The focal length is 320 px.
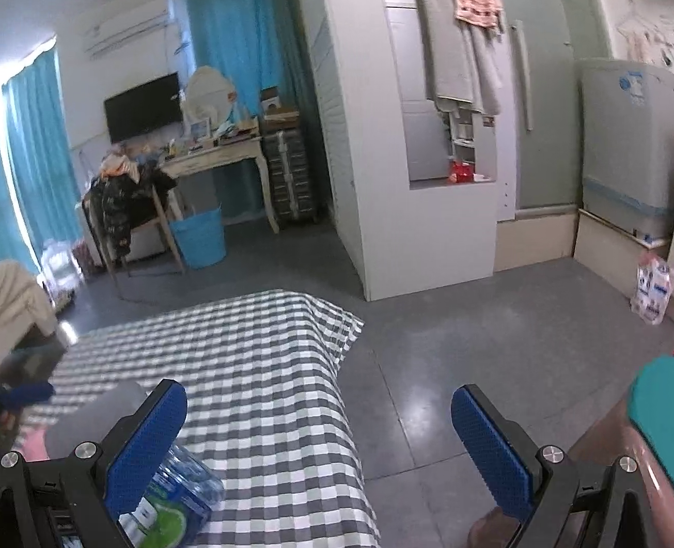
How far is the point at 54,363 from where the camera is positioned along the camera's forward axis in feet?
3.733

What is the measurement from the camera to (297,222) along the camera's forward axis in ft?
7.760

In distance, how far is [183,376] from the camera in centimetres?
30.3

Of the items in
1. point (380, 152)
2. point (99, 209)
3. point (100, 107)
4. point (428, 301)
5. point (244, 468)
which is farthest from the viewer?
point (100, 107)

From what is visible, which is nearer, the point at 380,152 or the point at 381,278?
the point at 380,152

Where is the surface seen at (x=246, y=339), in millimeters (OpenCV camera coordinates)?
(-104, 75, 350)

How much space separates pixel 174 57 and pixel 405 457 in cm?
300.2

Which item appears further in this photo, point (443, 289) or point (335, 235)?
point (335, 235)

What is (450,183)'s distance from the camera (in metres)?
1.156

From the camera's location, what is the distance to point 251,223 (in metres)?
2.534

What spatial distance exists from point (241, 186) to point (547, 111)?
2213mm

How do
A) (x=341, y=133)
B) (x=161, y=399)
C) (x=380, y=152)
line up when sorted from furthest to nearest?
(x=341, y=133)
(x=380, y=152)
(x=161, y=399)

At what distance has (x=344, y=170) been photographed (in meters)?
1.319

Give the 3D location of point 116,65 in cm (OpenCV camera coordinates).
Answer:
(-187.1, -187.7, 183.3)

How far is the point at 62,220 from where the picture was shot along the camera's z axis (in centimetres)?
237.1

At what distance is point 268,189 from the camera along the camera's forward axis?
216.6cm

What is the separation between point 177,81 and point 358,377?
2542 millimetres

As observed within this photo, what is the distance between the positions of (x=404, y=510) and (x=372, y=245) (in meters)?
0.913

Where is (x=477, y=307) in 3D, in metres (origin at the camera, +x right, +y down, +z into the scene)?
(0.565, 0.128, 1.184)

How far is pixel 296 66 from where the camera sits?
2.107 metres

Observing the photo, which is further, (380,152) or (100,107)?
(100,107)

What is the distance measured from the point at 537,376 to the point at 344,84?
1133 mm

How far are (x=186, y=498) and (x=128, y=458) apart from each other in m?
0.121
